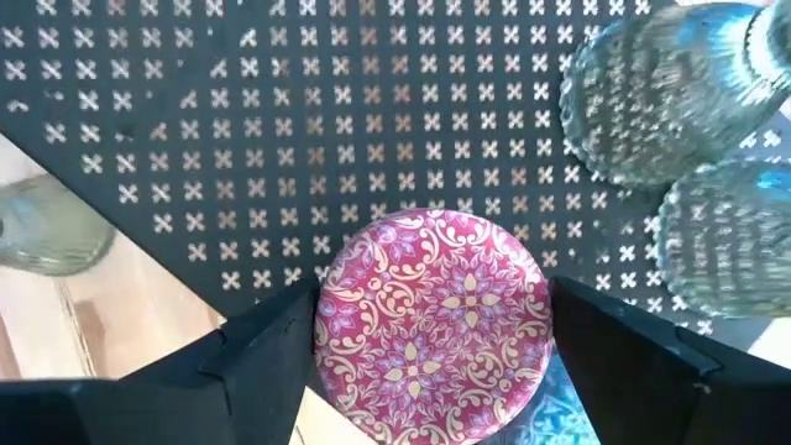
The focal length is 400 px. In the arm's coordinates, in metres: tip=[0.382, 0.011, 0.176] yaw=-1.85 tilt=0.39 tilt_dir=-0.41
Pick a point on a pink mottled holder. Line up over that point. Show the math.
Pink mottled holder: pixel (431, 324)
Spot straight below the gripper: (441, 294)
Error right in the image ~ -0.005 m
Error up in the image ~ -0.005 m
Image right, in the arm's axes = (cos(yaw), sin(yaw)) = (cos(-1.85), sin(-1.85)) = (-0.276, -0.961)
Image up, in the arm's axes = (-sin(yaw), cos(yaw)) = (0.961, -0.276)
Move = error right * image right + error up * image up = -0.005 * (-0.276, -0.961) + (-0.005) * (0.961, -0.276) = (-0.003, 0.006) m
New position = tip + move = (0.382, 0.011) + (-0.003, 0.006) = (0.379, 0.017) m
Length of the move = sqrt((-0.003)**2 + 0.006**2) = 0.007 m
Lined up already (within 0.02 m)? 0.007 < 0.02, so yes
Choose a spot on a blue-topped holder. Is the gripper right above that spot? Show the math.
Blue-topped holder: pixel (562, 402)
Spot straight below the gripper: (441, 294)
Error right in the image ~ 0.039 m
Error up in the image ~ -0.034 m
Image right, in the arm's axes = (cos(yaw), sin(yaw)) = (cos(-1.85), sin(-1.85)) = (-0.276, -0.961)
Image up, in the arm's axes = (-sin(yaw), cos(yaw)) = (0.961, -0.276)
Move = error right * image right + error up * image up = 0.039 * (-0.276, -0.961) + (-0.034) * (0.961, -0.276) = (-0.043, -0.028) m
New position = tip + move = (0.382, 0.011) + (-0.043, -0.028) = (0.339, -0.017) m
Length of the move = sqrt((-0.043)**2 + (-0.028)**2) = 0.051 m
Lined up (within 0.02 m)? 0.051 >= 0.02, so no
